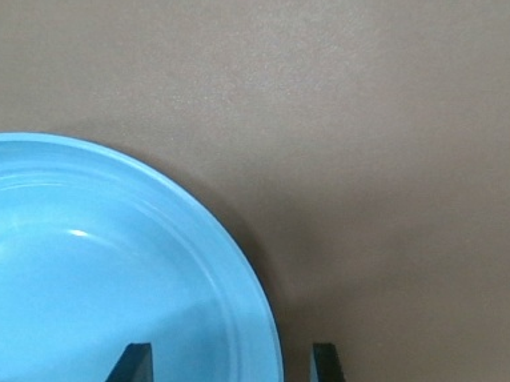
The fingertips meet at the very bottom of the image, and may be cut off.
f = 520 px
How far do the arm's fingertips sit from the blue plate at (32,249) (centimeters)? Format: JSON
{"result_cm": 10}
